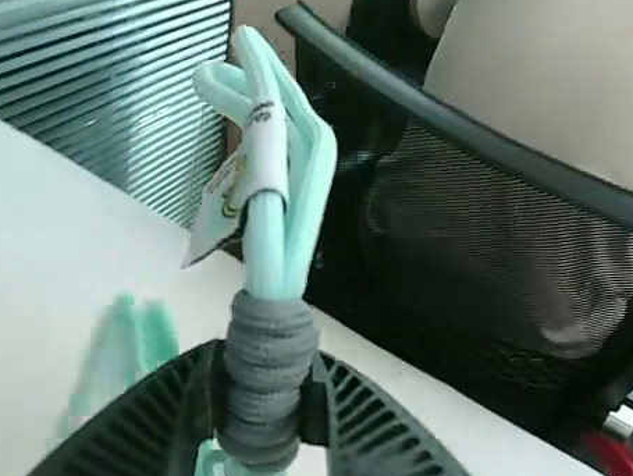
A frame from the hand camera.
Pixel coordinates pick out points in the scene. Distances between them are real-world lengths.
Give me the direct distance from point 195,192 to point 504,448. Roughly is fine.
approx 40 inches
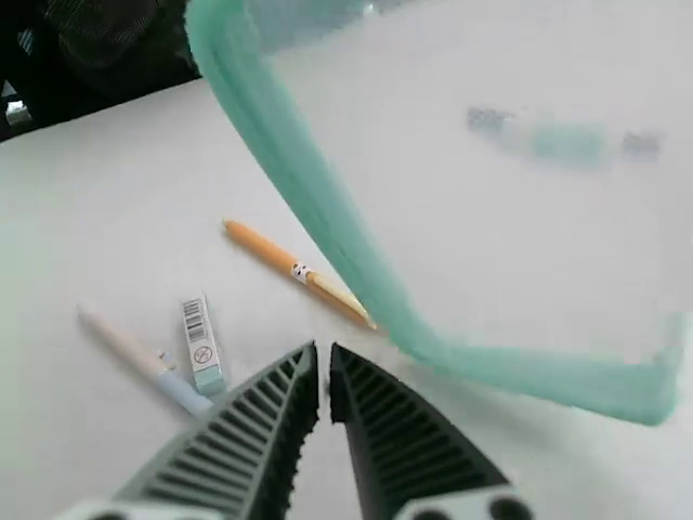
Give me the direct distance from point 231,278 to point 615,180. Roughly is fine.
approx 10 inches
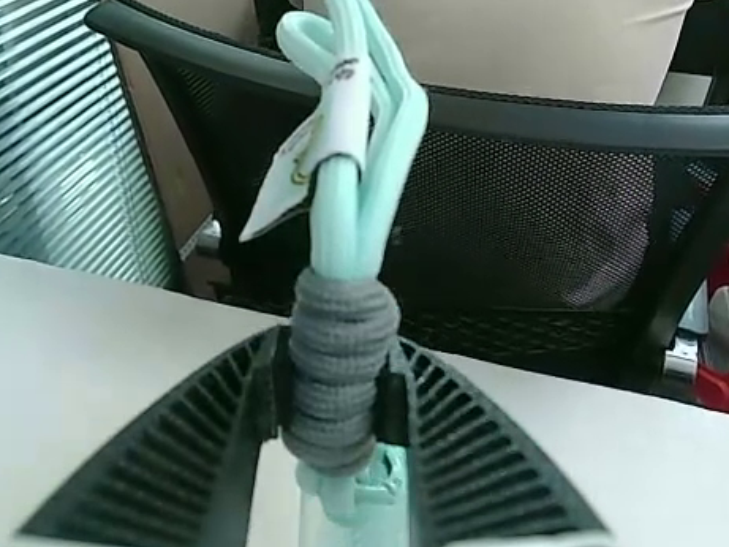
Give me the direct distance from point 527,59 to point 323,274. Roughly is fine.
approx 23 inches
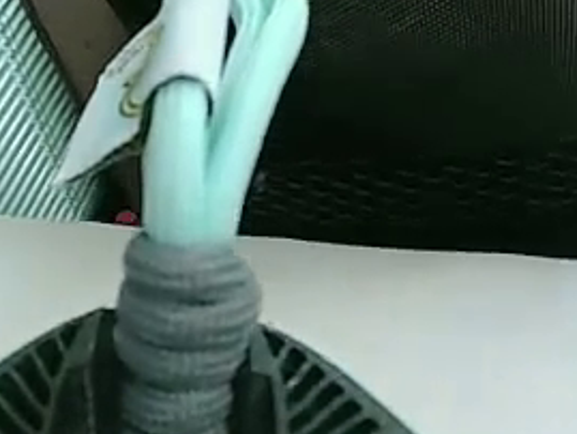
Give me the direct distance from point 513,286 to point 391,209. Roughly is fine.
approx 9 inches
